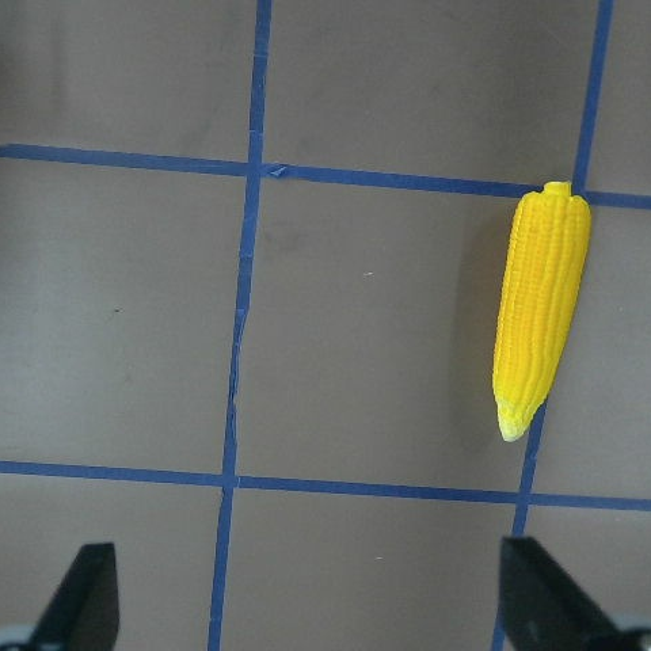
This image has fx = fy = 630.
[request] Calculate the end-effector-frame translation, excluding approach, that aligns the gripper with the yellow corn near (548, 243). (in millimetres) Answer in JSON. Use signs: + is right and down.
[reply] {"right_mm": 180, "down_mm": -87}
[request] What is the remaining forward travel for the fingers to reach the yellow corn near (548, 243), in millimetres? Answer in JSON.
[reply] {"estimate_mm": 273}
